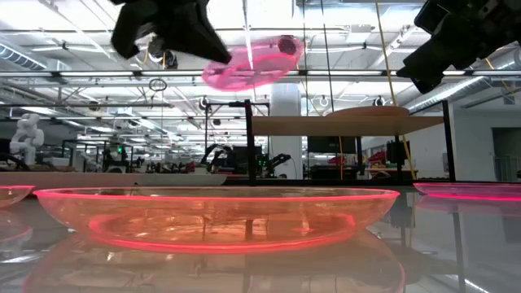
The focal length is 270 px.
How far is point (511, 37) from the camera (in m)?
0.375
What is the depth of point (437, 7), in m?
0.388
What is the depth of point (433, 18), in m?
0.403
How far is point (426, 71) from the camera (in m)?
0.392
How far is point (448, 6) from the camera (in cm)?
37.8
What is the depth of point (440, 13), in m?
0.391
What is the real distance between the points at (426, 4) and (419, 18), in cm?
2.2
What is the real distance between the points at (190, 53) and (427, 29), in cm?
37.0
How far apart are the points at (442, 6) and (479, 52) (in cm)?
8.4
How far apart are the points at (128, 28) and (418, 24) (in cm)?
42.6
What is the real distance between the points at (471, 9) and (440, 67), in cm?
8.2
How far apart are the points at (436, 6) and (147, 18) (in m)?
0.399
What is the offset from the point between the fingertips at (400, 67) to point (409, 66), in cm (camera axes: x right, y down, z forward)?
2.1, -0.6, 1.5
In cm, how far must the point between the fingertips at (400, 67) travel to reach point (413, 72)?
2.7
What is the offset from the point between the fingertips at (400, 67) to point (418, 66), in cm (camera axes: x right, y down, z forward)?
3.4, -0.6, 1.7
